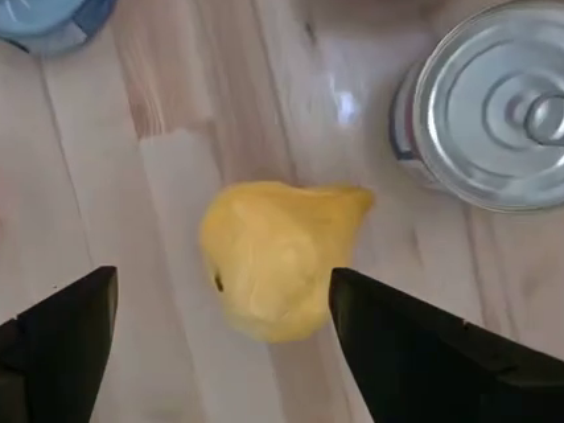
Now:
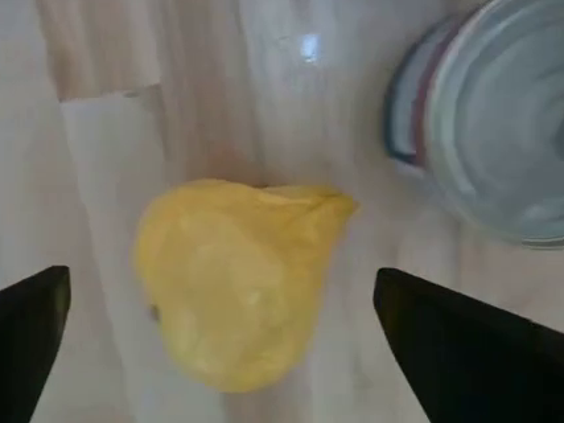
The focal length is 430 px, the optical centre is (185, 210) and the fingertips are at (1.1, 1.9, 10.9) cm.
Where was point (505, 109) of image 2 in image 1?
[476, 108]
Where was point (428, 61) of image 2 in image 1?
[412, 80]
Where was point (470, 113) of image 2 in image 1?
[450, 114]
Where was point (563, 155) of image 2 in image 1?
[533, 140]
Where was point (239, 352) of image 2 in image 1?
[283, 302]
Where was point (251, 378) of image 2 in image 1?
[295, 323]
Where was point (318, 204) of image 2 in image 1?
[341, 195]
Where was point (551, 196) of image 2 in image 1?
[528, 172]
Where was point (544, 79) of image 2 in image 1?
[502, 84]
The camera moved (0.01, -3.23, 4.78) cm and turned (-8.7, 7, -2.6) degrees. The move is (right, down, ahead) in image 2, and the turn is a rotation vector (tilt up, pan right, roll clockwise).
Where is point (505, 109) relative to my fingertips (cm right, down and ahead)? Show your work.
Match in image 1: (476, 108)
Lens distortion: small
With the camera's turn undone = (476, 108) rotated by (8.7, -7, 2.6) degrees = (421, 58)
Parallax in x = 421 - 505 = -84 px
Pixels from centre = 421 - 185 = 236 px
Depth = (focal length · move right - pixels from centre · move ahead) / parallax = (430 · 0.01 - 236 · 4.78) / (-84) = (4.3 - 1128.08) / (-84) = -1123.78 / (-84) = 13.4 cm
Right of the camera ≈ 10.1 cm
Down from the camera ≈ -3.2 cm
Offset = (right, down, depth) - fingertips = (10.1, -3.2, 13.4) - (1.1, 1.9, 10.9) = (9.0, -5.1, 2.5) cm
Would closing now pinch that exact spot? no
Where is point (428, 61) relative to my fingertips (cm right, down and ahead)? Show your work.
Match in image 1: (412, 80)
Lens distortion: small
With the camera's turn undone = (412, 80) rotated by (8.7, -7, 2.6) degrees = (366, 24)
Parallax in x = 366 - 428 = -62 px
Pixels from centre = 366 - 185 = 181 px
Depth = (focal length · move right - pixels from centre · move ahead) / parallax = (430 · 0.01 - 181 · 4.78) / (-62) = (4.3 - 865.18) / (-62) = -860.88 / (-62) = 13.9 cm
Right of the camera ≈ 8.0 cm
Down from the camera ≈ -4.9 cm
Offset = (right, down, depth) - fingertips = (8.0, -4.9, 13.9) - (1.1, 1.9, 10.9) = (6.9, -6.8, 3.0) cm
Would closing now pinch that exact spot? no
